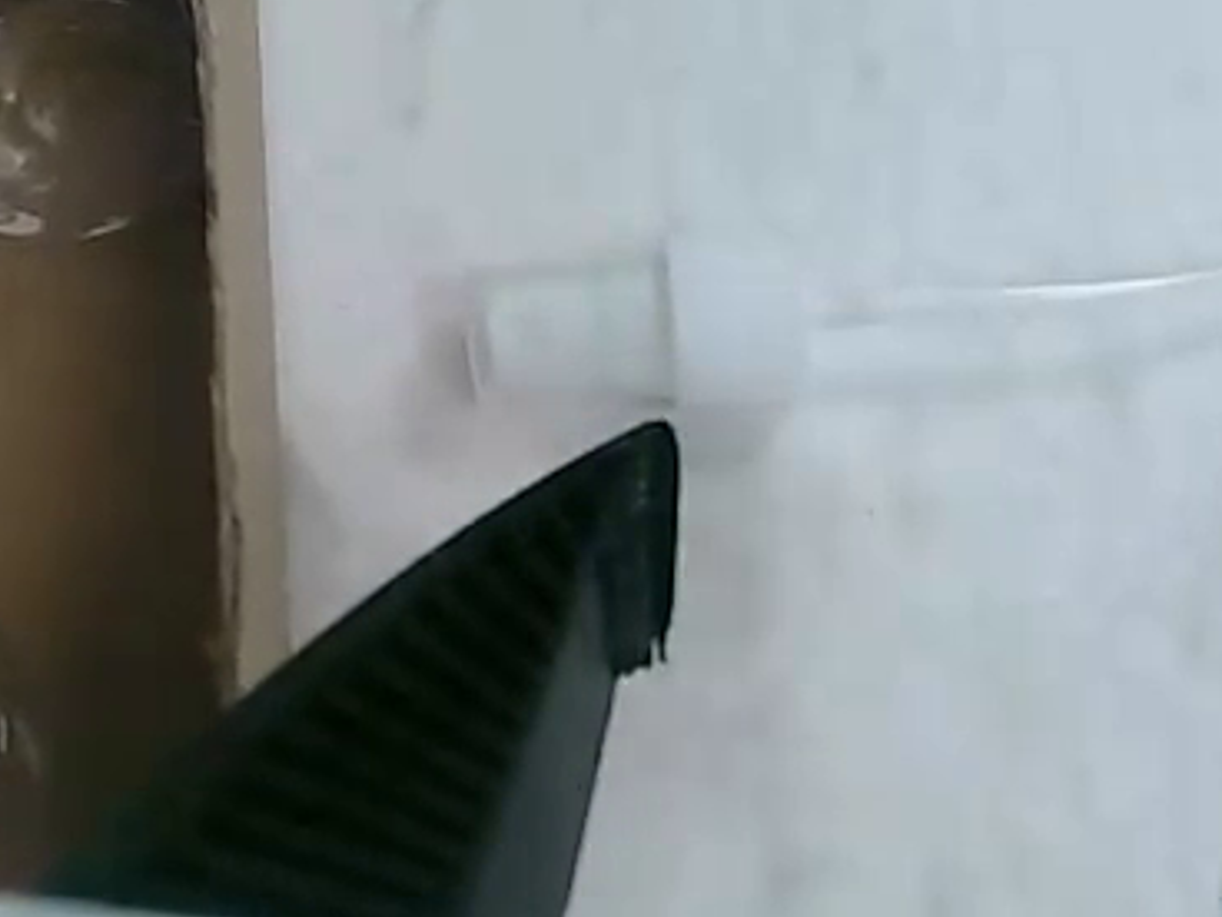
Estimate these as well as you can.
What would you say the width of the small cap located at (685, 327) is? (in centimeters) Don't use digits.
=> Two centimetres
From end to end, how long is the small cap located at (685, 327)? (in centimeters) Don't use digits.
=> Five centimetres
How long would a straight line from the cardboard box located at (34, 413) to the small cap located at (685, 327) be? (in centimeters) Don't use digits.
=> Nine centimetres
